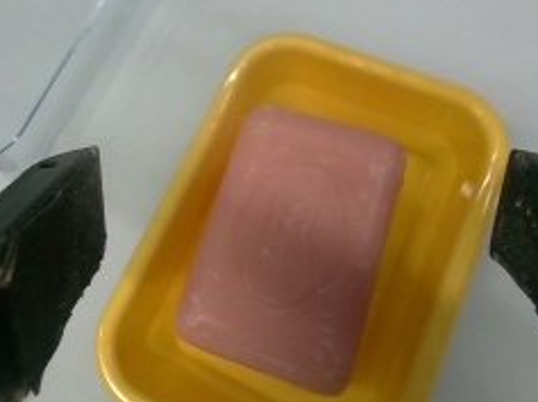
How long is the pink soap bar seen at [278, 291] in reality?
That's around 7.5 cm.
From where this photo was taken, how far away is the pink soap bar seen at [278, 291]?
Depth: 13.7 cm.
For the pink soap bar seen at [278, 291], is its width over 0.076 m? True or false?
false
